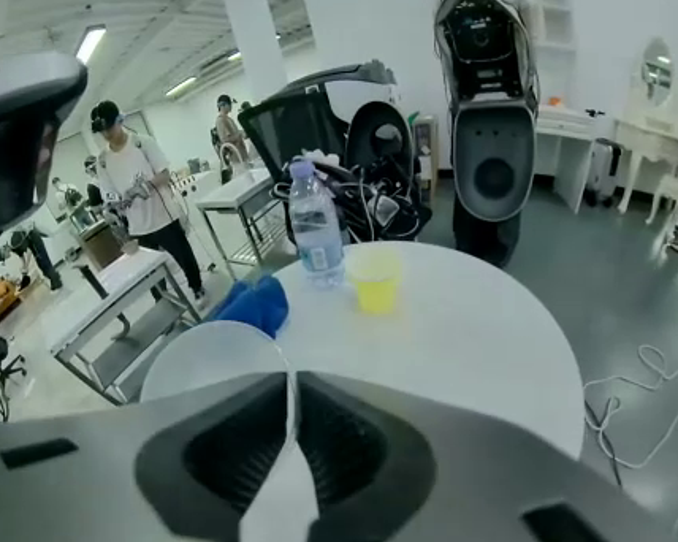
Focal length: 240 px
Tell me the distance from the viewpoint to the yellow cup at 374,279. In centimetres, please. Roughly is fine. 28cm.
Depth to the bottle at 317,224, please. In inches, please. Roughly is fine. 12in.
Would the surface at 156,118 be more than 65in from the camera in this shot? Yes.
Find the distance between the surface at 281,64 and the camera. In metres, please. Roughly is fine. 1.38m.
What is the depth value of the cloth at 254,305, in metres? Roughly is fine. 0.30m.
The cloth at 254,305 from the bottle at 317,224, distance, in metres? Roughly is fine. 0.14m.
